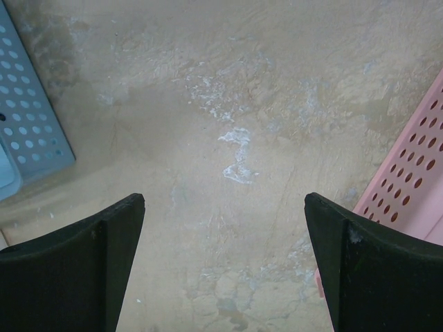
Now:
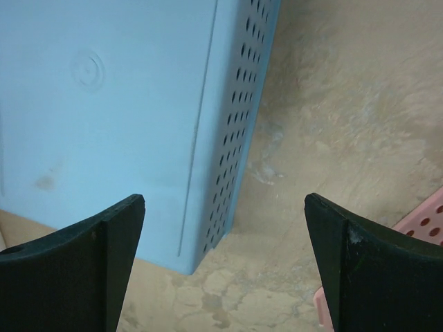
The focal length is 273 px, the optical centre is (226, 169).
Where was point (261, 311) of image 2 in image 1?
[273, 304]
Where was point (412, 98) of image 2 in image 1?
[343, 83]
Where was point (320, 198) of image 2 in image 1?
on the gripper
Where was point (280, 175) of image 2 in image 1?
[256, 173]
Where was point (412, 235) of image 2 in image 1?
[380, 198]
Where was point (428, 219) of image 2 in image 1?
[386, 179]
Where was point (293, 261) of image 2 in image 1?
[288, 248]
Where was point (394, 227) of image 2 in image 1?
[364, 195]
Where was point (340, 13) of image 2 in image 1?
[267, 32]
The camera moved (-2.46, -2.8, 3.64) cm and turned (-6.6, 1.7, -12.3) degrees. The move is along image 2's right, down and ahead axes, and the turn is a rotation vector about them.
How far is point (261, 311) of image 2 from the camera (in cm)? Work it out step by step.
Same point in image 1: (273, 304)
Lens distortion: small
With the camera's turn undone = (273, 304) rotated by (6.6, -1.7, 12.3) degrees = (238, 272)
Parallax in y = 272 - 311 = -39 px
Pixels from centre = 272 - 169 = 103 px
Depth = (focal length · move down - pixels from centre · move ahead) / parallax = (273 · (-2.8) - 103 · 3.64) / (-39) = (-764.4 - 374.92) / (-39) = -1139.32 / (-39) = 29.2 cm
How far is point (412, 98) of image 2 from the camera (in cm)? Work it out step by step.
Same point in image 1: (343, 83)
Lens distortion: small
With the camera's turn undone = (343, 83) rotated by (6.6, -1.7, 12.3) degrees = (357, 76)
Parallax in x = 357 - 412 = -55 px
Pixels from centre = 357 - 226 = 131 px
Depth = (focal length · move right - pixels from centre · move ahead) / parallax = (273 · (-2.46) - 131 · 3.64) / (-55) = (-671.58 - 476.84) / (-55) = -1148.42 / (-55) = 20.9 cm
